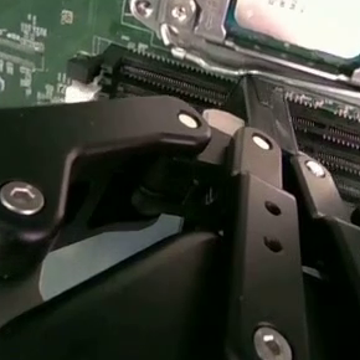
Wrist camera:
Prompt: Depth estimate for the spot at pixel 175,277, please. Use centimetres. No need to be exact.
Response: 8

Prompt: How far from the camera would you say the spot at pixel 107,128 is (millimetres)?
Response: 99

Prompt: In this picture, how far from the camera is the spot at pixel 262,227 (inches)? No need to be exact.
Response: 3

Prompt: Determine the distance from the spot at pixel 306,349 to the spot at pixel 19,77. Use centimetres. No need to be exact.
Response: 15

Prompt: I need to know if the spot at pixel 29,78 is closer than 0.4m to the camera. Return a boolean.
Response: true

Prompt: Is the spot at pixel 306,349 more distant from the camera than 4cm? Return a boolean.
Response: true

